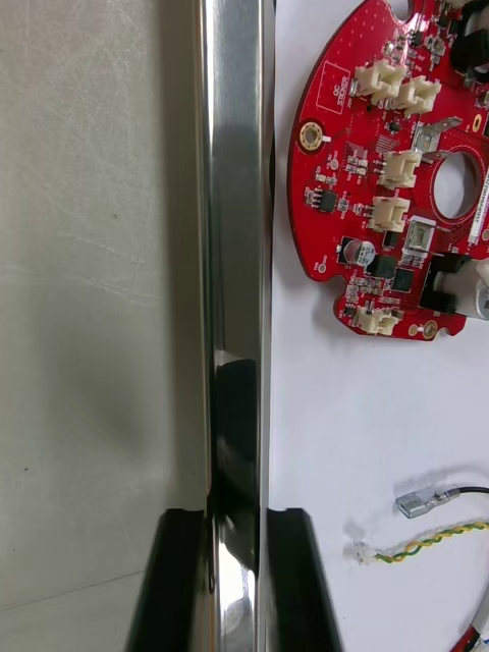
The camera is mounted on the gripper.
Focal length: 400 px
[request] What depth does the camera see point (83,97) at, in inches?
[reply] around 3.6 inches
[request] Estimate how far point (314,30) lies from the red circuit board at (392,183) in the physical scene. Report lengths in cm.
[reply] around 4.6 centimeters
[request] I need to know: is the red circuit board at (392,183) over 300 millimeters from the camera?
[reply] no
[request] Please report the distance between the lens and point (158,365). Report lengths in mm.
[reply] around 113 millimeters
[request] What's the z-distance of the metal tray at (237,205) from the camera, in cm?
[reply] around 10.3 centimeters
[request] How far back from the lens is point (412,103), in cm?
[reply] around 10.7 centimeters
